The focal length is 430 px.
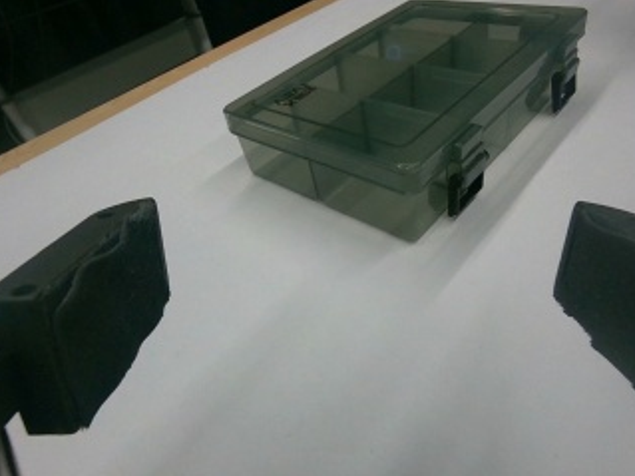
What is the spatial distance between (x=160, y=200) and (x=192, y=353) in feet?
0.424

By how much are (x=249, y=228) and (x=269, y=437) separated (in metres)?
0.120

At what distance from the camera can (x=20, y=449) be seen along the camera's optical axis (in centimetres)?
16.8

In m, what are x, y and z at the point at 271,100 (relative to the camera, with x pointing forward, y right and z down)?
(0.255, -0.027, -0.081)

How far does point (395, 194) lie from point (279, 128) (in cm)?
7.4

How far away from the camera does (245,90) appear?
0.391m

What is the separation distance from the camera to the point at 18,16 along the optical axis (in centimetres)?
141.2

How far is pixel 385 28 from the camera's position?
323 mm

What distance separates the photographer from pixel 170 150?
1.086 feet

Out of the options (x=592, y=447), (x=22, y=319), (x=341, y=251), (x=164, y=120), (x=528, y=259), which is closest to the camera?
(x=22, y=319)

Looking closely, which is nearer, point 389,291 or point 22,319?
point 22,319

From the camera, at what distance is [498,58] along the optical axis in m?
0.270

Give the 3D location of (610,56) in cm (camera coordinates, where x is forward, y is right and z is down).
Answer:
(31.7, 22.1, -13.7)

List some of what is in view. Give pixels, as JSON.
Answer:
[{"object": "box", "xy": [417, 108]}]

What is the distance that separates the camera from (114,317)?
0.252 ft

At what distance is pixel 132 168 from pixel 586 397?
30.7 centimetres

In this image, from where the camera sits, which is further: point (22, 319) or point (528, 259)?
point (528, 259)

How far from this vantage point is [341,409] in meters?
0.157
